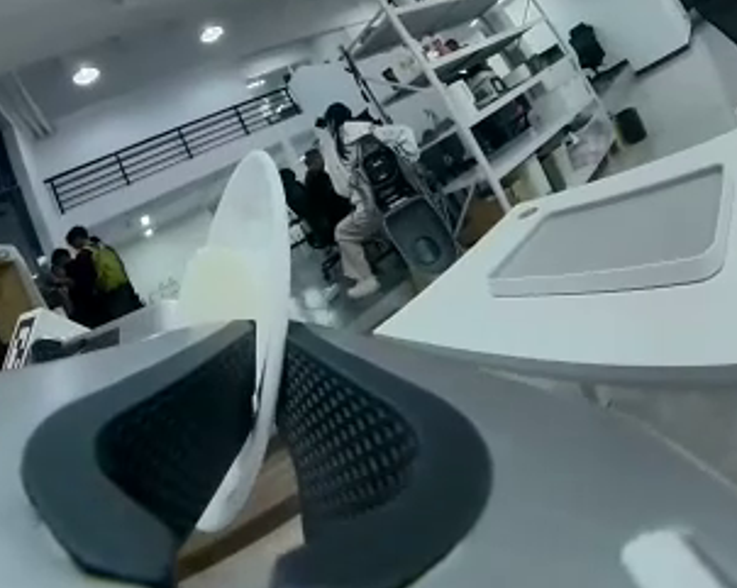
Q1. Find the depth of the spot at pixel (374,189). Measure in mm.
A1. 1920

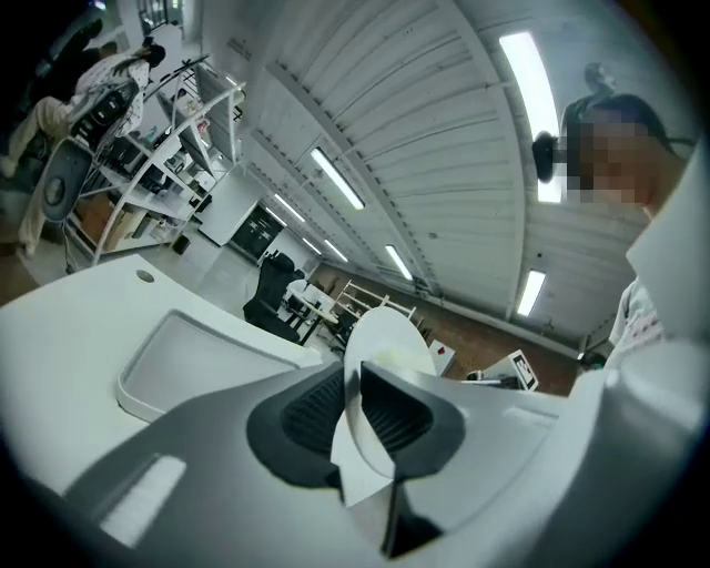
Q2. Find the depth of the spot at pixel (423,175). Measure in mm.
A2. 1664

